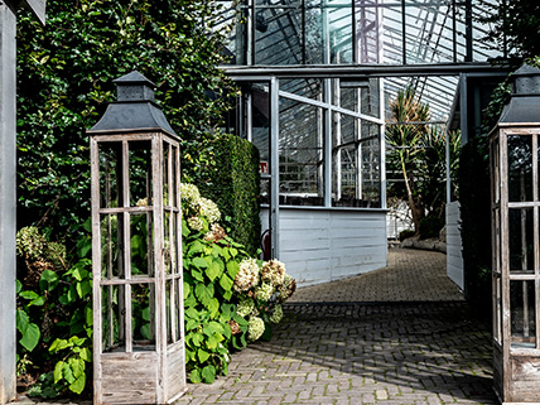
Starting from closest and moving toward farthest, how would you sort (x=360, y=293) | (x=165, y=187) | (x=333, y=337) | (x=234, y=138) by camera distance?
(x=165, y=187), (x=333, y=337), (x=234, y=138), (x=360, y=293)

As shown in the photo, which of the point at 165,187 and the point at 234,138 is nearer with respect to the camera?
the point at 165,187

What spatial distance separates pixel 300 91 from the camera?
1274cm

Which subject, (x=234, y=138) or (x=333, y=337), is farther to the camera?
(x=234, y=138)

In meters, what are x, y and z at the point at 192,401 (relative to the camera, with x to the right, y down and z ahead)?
(-0.47, 1.25, 4.86)

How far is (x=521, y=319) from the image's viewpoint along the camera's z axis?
189 inches

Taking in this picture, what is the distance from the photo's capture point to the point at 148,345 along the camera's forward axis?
16.2 ft

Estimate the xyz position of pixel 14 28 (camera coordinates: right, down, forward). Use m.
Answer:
(-1.70, -1.19, 5.07)

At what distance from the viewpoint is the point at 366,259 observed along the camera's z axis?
14.1 m

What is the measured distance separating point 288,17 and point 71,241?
5.75m

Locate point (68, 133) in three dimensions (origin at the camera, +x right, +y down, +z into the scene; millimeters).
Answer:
(-1603, -576, 6103)

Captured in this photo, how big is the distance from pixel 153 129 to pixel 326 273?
8072 millimetres

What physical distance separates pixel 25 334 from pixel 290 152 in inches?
297

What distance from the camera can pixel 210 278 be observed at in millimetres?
5527

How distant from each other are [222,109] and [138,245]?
2.12m

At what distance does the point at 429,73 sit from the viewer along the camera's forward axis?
9527 mm

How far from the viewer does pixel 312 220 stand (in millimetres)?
11938

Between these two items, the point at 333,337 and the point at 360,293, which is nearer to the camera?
the point at 333,337

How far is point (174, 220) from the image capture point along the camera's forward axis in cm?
514

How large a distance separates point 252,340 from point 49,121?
252 centimetres

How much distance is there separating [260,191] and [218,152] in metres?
2.91

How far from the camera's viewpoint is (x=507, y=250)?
452 cm

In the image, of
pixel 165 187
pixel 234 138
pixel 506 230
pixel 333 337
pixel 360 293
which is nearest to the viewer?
pixel 506 230
